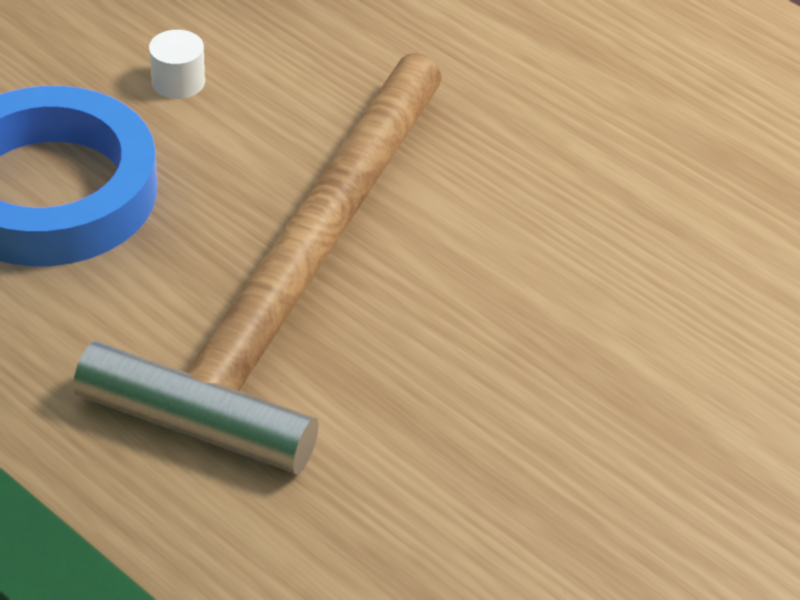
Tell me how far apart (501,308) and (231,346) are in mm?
140

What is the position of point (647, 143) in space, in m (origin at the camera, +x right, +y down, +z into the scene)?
(0.131, -0.083, 1.083)

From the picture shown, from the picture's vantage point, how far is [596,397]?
0.955 m

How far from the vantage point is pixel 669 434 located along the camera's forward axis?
0.941m

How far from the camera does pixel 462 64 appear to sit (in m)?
1.124

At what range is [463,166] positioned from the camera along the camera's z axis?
3.494ft

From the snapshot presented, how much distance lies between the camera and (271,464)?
90.9 centimetres

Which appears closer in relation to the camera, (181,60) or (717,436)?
(717,436)

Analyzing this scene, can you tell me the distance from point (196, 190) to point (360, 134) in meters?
0.088

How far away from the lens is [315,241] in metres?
0.989

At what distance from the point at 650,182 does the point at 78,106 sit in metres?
0.297

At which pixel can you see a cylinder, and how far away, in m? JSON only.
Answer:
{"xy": [177, 64], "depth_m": 1.078}

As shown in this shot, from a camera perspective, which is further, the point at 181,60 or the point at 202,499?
the point at 181,60

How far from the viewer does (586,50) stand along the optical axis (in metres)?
1.136

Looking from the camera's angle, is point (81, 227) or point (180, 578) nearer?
point (180, 578)

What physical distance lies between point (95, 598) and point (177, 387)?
1.689 feet

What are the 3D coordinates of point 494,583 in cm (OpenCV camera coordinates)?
(4.0, 12.1, 87.8)

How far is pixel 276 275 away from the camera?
96.8 centimetres
